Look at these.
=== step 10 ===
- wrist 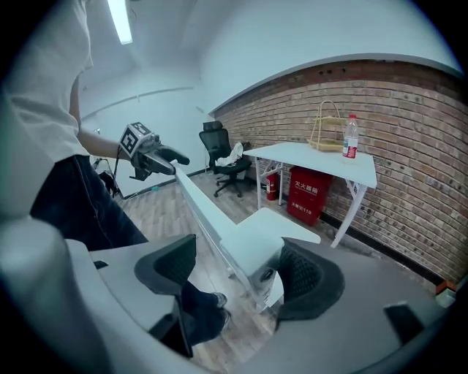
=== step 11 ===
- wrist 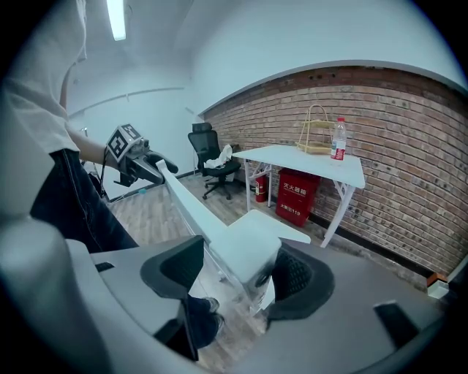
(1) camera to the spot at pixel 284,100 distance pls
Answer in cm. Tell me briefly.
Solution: Approximately 87 centimetres.
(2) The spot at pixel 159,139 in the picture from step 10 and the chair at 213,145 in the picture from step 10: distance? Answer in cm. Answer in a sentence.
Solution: They're about 149 centimetres apart.
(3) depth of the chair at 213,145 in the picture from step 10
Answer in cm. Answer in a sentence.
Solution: It's about 169 centimetres away.
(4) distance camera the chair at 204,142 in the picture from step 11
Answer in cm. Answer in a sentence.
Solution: Its depth is about 166 centimetres.
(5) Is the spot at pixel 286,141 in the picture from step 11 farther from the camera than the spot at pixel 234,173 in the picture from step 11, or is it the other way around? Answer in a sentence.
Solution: The spot at pixel 234,173 in the picture from step 11 sits farther back.
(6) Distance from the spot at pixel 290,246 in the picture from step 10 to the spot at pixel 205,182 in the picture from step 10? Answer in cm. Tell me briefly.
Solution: Straight line: 227 centimetres.
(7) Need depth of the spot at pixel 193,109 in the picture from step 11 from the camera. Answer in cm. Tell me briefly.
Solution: Somewhere near 222 centimetres.
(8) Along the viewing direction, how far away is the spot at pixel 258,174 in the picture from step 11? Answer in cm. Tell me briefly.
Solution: Roughly 105 centimetres from the viewpoint.
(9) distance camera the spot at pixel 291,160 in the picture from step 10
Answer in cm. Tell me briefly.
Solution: Depth: 50 centimetres.
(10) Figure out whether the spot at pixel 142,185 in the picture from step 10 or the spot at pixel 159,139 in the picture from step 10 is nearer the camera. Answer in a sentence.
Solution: The closer one is the spot at pixel 159,139 in the picture from step 10.
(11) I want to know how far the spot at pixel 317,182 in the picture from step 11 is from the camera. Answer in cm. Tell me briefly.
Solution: 79 centimetres.
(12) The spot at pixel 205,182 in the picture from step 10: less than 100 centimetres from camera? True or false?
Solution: False
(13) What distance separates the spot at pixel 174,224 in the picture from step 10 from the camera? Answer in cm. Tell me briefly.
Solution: Roughly 125 centimetres from the viewpoint.
